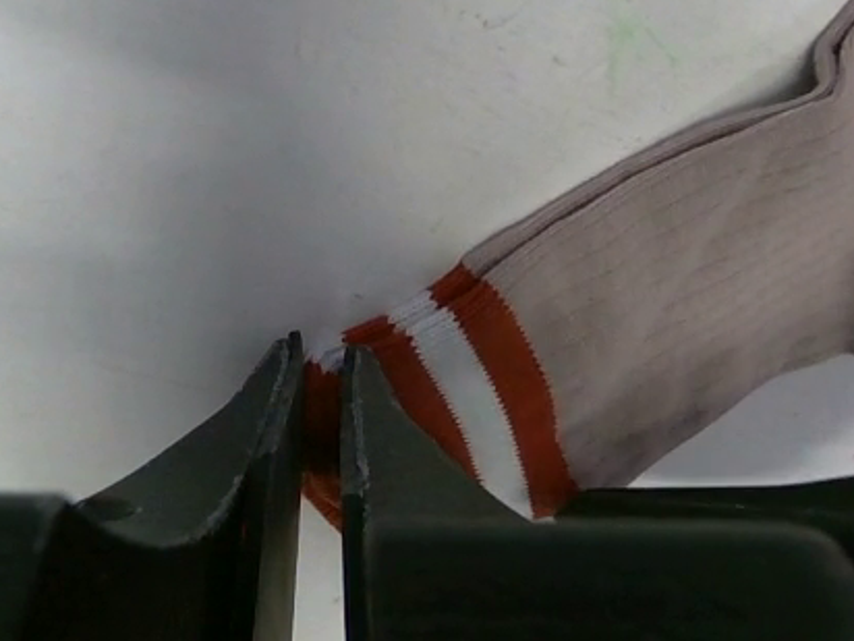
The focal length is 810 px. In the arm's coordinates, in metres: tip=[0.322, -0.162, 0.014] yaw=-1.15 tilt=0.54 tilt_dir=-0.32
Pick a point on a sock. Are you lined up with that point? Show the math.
Sock: at (784, 237)
Going straight down, the gripper lands at: (317, 344)
Error right in the image ≈ 0.110 m
Error up in the image ≈ 0.006 m
Image right, in the arm's axes = (cos(yaw), sin(yaw)) = (cos(-1.15), sin(-1.15)) = (0.408, -0.913)
Image up, in the arm's axes = (-sin(yaw), cos(yaw)) = (0.913, 0.408)
Move = error right × image right + error up × image up = 0.110 × (0.408, -0.913) + 0.006 × (0.913, 0.408) = (0.050, -0.098) m
New position = tip + move = (0.322, -0.162) + (0.050, -0.098) = (0.372, -0.260) m
Length of the move = √(0.050² + (-0.098)²) = 0.110 m
Lined up (within 0.02 m)? 0.110 ≥ 0.02, so no
